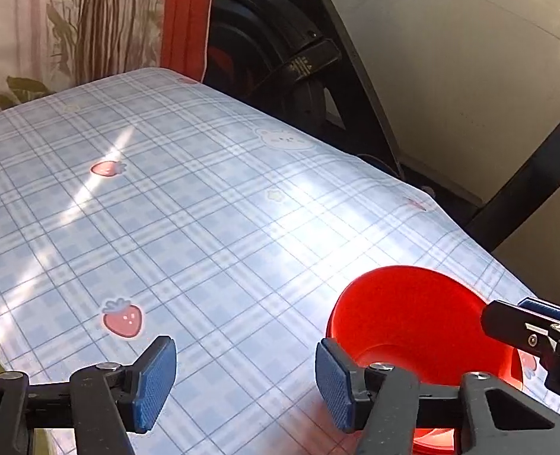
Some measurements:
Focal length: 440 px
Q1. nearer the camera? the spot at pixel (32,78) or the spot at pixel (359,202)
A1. the spot at pixel (359,202)

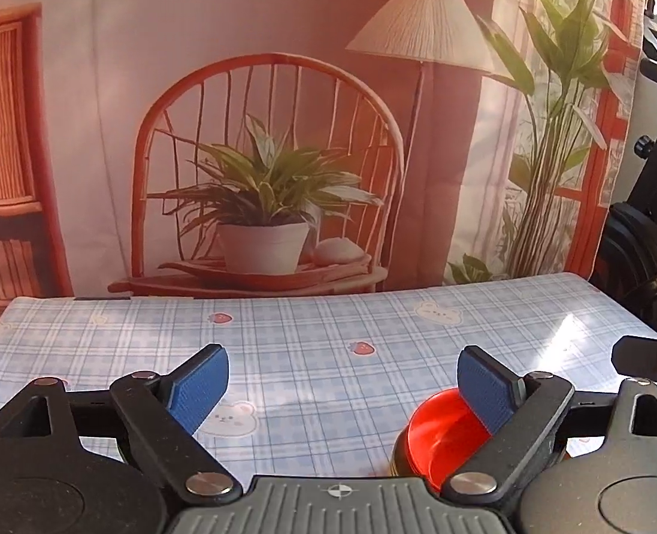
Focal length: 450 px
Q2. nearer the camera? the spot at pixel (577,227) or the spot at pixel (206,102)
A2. the spot at pixel (206,102)

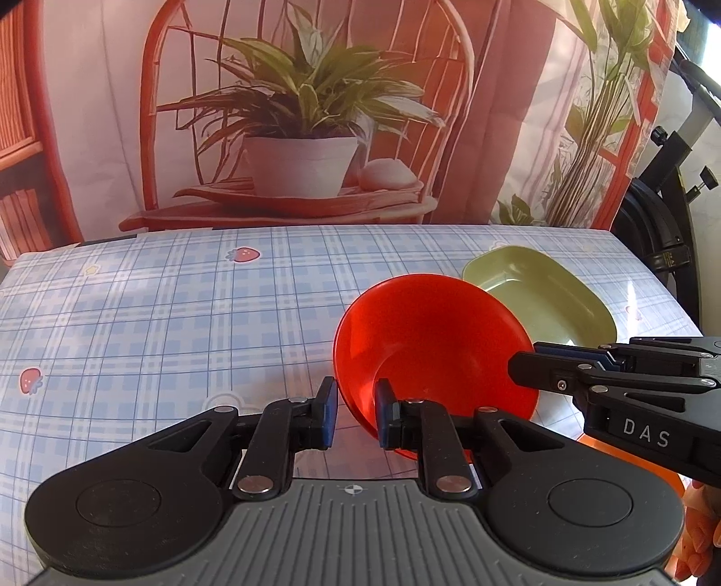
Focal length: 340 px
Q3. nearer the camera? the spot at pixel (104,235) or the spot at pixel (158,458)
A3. the spot at pixel (158,458)

